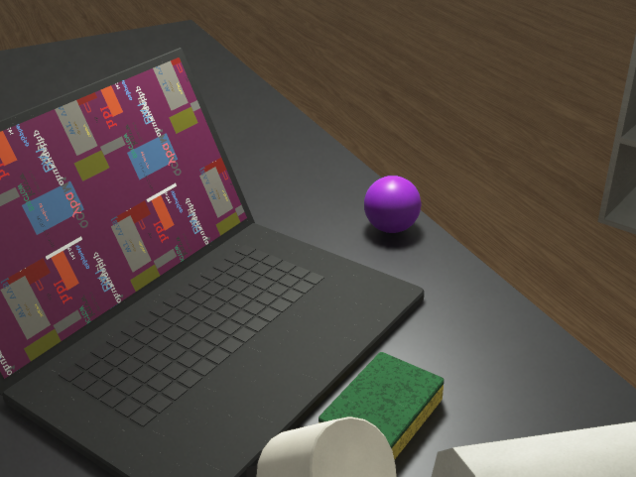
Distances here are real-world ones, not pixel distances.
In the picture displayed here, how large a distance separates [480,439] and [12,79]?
107.2 centimetres

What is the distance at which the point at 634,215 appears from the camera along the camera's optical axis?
2.236 m

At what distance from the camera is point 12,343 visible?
72.0 cm

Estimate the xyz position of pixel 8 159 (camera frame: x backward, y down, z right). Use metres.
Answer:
(-0.730, -0.073, -0.284)

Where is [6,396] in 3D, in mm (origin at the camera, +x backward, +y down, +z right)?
(-707, 140, -277)

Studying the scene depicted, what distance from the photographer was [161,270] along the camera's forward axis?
2.770 feet

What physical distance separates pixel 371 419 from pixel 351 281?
0.214m

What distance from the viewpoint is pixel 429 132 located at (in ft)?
9.028

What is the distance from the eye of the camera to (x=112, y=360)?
74.2 cm

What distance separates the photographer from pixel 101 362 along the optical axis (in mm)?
740

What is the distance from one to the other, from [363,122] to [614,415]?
221.4 centimetres

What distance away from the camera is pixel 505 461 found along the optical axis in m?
0.239

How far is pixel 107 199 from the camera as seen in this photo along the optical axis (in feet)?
2.635

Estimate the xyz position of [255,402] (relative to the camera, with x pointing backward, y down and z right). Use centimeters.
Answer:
(-69.5, 14.3, -5.4)

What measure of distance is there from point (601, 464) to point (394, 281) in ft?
1.995

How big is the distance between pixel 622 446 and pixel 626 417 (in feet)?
1.600

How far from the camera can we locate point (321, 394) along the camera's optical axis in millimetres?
704

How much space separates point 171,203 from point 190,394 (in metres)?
0.239
